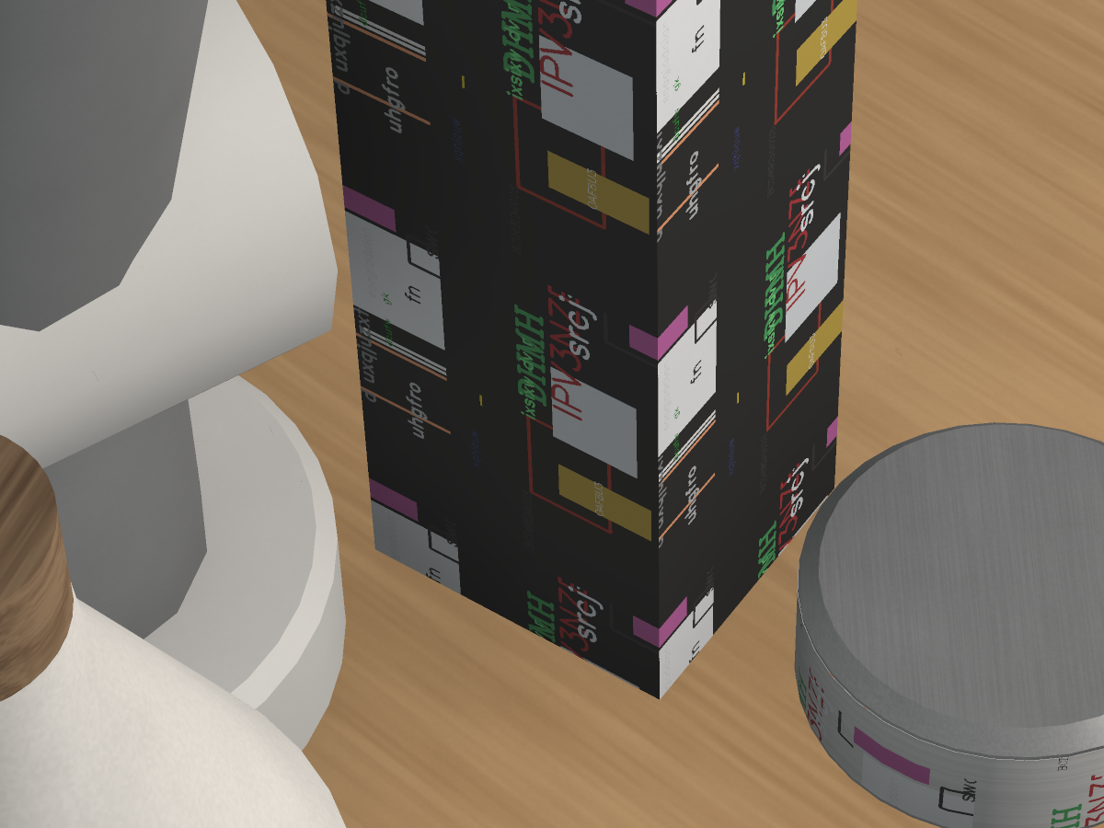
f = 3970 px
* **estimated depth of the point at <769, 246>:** 75.4 cm
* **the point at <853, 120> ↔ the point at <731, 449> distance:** 15.9 cm
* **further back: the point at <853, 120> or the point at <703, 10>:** The point at <853, 120>
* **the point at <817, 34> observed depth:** 72.9 cm
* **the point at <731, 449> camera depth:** 78.3 cm
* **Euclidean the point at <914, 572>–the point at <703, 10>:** 15.2 cm
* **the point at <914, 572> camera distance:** 78.5 cm
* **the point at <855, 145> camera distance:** 91.3 cm
